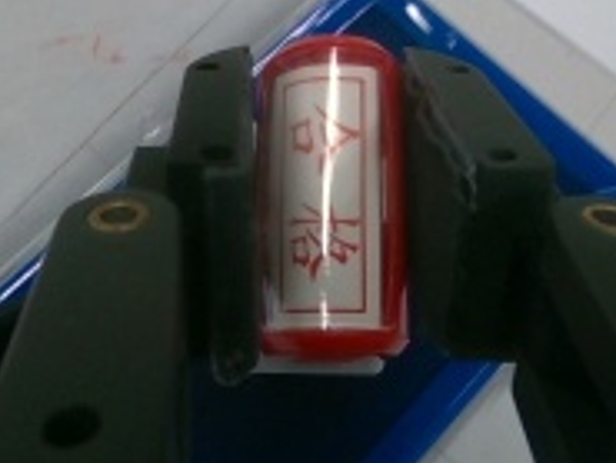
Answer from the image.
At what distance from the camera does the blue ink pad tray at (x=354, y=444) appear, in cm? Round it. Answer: 15 centimetres.
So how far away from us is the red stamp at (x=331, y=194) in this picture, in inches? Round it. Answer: 4 inches.
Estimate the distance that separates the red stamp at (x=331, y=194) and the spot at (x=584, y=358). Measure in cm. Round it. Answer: 4 centimetres.
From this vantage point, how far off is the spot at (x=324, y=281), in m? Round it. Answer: 0.10 metres.
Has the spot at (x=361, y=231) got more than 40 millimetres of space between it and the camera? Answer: Yes.
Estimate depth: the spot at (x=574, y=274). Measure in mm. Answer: 74 millimetres.
